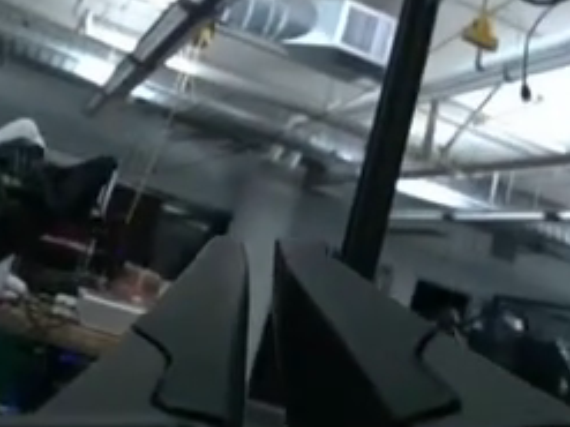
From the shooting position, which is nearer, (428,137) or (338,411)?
(338,411)

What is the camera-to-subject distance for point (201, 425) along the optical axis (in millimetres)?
56

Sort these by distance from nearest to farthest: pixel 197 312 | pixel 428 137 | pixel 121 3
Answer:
pixel 197 312, pixel 121 3, pixel 428 137

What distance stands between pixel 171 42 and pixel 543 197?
2451mm

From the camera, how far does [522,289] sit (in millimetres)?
4514

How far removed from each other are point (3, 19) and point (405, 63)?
3.642 meters

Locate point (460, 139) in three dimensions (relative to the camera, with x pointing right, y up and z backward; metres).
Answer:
(0.992, 0.432, -4.403)

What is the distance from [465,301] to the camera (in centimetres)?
449.7

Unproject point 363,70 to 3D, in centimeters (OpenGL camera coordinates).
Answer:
(37.4, 70.2, -366.5)

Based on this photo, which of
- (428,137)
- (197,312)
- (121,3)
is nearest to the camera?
(197,312)

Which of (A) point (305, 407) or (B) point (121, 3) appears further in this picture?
(B) point (121, 3)

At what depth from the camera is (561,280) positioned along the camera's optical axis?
178.29 inches

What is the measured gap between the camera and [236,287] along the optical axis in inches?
3.40

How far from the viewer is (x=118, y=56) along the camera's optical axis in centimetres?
405.7

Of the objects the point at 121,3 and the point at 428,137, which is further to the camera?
the point at 428,137

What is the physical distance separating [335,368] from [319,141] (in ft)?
15.006

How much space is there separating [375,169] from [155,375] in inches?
27.16

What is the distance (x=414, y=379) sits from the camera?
0.067 m

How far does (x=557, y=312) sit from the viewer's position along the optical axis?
14.707 ft

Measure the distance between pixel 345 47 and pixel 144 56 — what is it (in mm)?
1011

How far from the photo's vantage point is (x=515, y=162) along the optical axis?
432.0 cm

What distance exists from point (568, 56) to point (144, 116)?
241.7 centimetres

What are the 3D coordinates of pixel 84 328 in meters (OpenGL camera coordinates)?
(-0.609, -0.347, -2.239)
